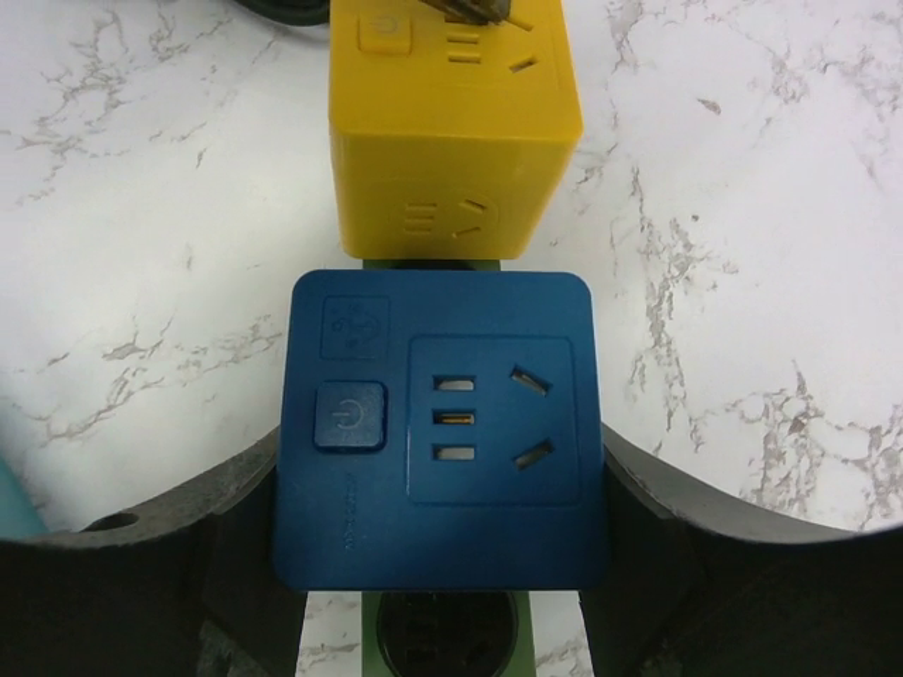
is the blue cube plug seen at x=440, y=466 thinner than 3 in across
Yes.
